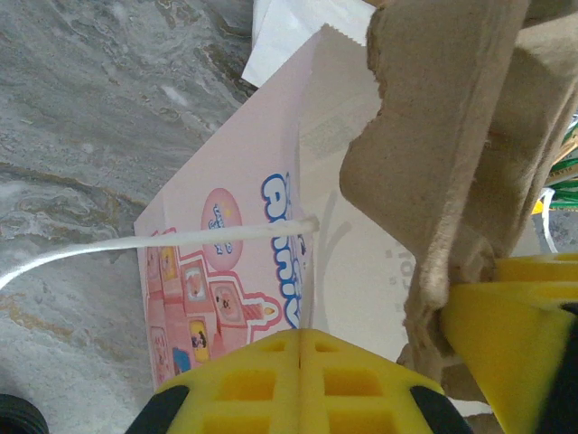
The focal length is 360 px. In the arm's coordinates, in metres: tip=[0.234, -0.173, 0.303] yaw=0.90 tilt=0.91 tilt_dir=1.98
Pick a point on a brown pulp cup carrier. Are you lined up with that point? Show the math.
Brown pulp cup carrier: pixel (433, 136)
Going straight down, the gripper lands at: (137, 340)
Error right in the picture: about 0.009 m
Error up in the picture: about 0.044 m
Picture right, in the arm's axes = (cos(yaw), sin(yaw)) = (cos(0.90), sin(0.90)) = (0.622, 0.783)
Picture up, in the arm's axes = (-sin(yaw), cos(yaw)) = (-0.783, 0.622)
Move = error right * picture right + error up * picture up = 0.009 * (0.622, 0.783) + 0.044 * (-0.783, 0.622) = (-0.029, 0.034) m
Goal = tip + move = (0.234, -0.173) + (-0.029, 0.034) = (0.205, -0.139) m
Distance to move = sqrt((-0.029)^2 + 0.034^2) = 0.045 m
Lined up (within 0.02 m)? 0.045 >= 0.02, so no
